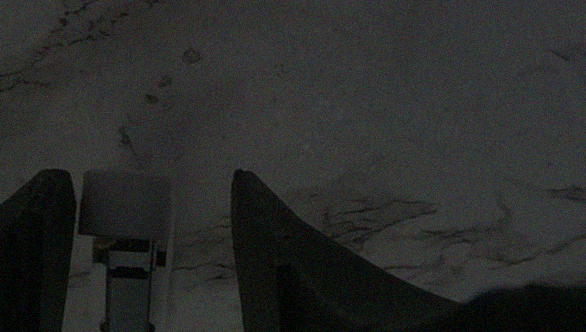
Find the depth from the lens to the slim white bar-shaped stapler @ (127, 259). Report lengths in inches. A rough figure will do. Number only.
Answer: 8
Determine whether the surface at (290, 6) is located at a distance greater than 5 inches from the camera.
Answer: Yes
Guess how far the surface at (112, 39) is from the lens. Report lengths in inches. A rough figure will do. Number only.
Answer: 7
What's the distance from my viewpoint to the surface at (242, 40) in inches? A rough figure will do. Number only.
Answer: 8
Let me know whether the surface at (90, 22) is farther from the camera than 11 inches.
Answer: No
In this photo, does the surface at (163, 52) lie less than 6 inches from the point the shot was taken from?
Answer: No
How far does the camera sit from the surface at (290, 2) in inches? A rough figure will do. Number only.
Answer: 8
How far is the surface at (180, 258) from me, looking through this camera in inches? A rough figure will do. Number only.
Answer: 9
